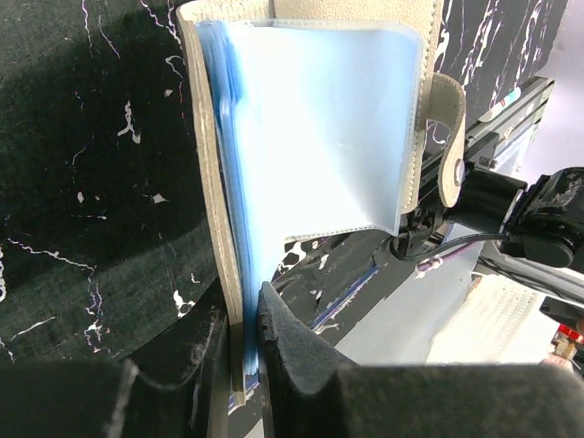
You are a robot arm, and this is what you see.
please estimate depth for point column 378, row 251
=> The estimated depth of point column 378, row 251 from the camera is 39.5 centimetres.
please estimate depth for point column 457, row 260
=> The estimated depth of point column 457, row 260 from the camera is 66.2 centimetres.
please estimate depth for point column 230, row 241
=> The estimated depth of point column 230, row 241 from the camera is 9.6 centimetres.
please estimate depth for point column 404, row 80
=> The estimated depth of point column 404, row 80 from the camera is 13.7 centimetres.
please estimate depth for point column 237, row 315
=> The estimated depth of point column 237, row 315 from the camera is 10.8 centimetres.
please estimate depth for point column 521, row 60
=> The estimated depth of point column 521, row 60 from the camera is 50.5 centimetres.
